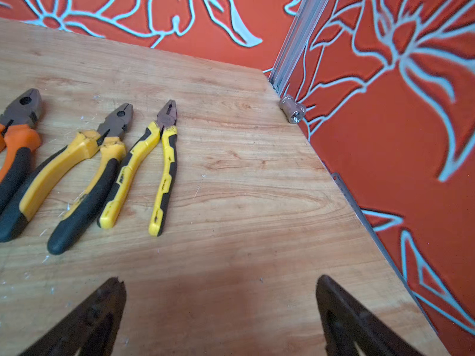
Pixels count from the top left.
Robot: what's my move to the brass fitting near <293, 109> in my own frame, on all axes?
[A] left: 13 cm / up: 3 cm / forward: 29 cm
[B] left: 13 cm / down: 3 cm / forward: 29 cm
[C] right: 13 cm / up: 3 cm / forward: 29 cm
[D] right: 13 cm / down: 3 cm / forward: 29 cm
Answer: [C]
